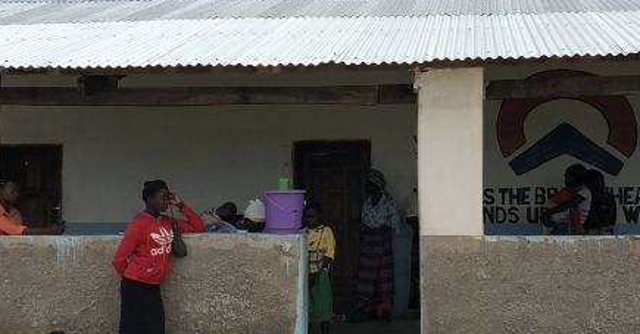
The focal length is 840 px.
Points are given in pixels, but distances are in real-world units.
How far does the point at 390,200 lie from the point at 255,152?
144 cm

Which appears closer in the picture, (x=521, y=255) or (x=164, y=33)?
(x=521, y=255)

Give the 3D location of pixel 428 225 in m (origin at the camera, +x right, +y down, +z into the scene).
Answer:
(0.73, 0.39, 5.57)

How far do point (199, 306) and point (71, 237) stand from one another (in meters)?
1.03

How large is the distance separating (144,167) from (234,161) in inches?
35.4

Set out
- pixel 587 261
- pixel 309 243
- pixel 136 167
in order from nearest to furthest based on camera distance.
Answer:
pixel 587 261, pixel 309 243, pixel 136 167

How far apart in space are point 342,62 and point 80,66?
1.77m

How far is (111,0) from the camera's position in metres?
10.1

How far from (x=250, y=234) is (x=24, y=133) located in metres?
3.87

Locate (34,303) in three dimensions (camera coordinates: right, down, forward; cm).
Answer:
(-198, 95, 597)

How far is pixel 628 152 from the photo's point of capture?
7860mm

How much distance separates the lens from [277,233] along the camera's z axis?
592cm

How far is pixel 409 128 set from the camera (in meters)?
8.17

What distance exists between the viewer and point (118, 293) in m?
5.87

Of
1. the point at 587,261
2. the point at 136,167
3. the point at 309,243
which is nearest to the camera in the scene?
the point at 587,261

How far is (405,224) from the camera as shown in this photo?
8201mm

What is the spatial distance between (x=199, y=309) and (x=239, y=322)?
11.4 inches

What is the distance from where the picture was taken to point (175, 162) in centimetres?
847

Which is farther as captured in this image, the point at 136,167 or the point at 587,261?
the point at 136,167

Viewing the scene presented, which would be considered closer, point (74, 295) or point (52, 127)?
point (74, 295)

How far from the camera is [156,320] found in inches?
220

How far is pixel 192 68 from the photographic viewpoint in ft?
18.3

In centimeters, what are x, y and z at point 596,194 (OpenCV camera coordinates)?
(253, 26, 752)
